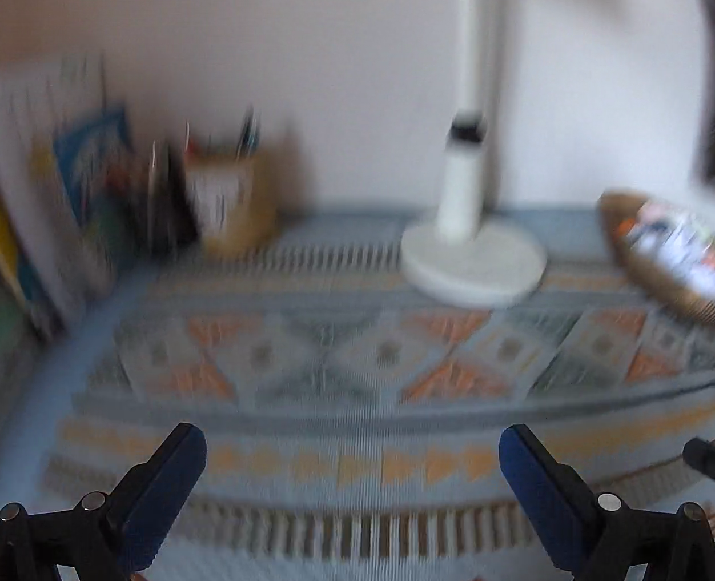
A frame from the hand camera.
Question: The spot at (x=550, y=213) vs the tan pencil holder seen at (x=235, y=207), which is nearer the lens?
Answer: tan pencil holder seen at (x=235, y=207)

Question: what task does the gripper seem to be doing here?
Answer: nothing clear, its jaws are open and empty

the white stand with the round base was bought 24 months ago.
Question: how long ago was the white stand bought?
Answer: 24 months ago

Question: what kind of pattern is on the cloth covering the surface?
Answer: it has stripes and rows of geometric triangles and diamonds in muted orange, grey and yellow.

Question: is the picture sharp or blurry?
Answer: pretty blurry

